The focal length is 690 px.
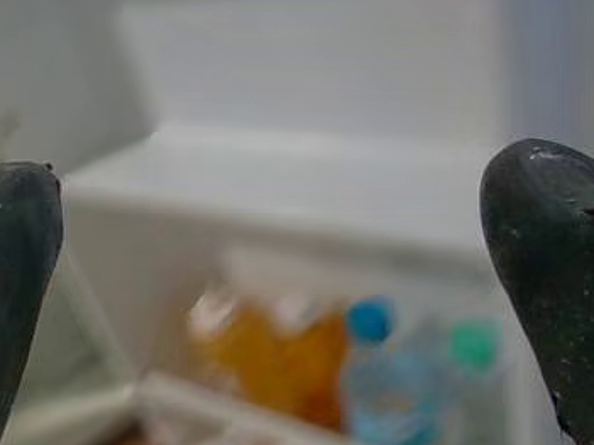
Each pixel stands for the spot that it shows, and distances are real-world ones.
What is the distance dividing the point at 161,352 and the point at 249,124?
0.27 meters

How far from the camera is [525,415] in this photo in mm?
417

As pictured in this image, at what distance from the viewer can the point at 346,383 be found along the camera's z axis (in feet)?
1.75

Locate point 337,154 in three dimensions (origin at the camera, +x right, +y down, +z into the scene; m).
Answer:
(0.026, -0.044, 0.446)

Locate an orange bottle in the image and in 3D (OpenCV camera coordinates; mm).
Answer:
(275,354), at (-19, 107, 573)

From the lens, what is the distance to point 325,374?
1.825 feet

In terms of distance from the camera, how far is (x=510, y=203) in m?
0.10

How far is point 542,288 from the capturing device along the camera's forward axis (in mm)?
90

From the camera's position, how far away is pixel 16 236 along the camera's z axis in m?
0.08

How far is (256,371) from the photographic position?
0.59m

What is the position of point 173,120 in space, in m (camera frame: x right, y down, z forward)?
(-0.091, -0.075, 0.499)

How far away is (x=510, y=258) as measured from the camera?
9.9 centimetres

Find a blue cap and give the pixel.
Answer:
(371, 320)

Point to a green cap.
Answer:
[469, 347]

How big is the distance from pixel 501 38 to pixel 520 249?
197 millimetres

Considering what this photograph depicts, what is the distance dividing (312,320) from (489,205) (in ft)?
1.46

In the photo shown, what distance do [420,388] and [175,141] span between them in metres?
0.25
